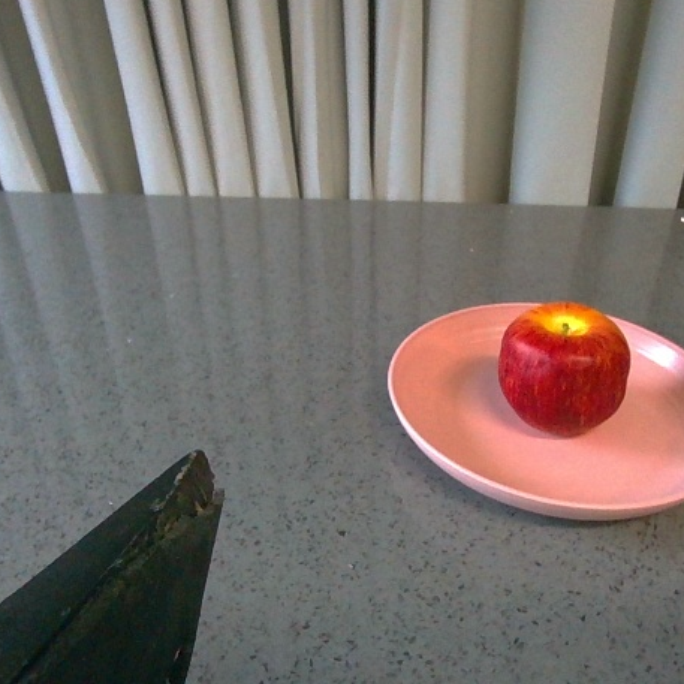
Query: Must the jaws be moved left so they line up with the plate at pixel (647, 460)?
A. No
B. Yes
Result: A
Query: Is 100 mm more than the distance from the fingertips to the apple at pixel (565, 353)?
A. No
B. Yes
Result: A
Query: If the hand keeps moving straight where it points, how far until the fingertips are level with the plate at pixel (647, 460)?
A. 87 mm
B. 46 mm
C. 164 mm
D. 25 mm
Result: C
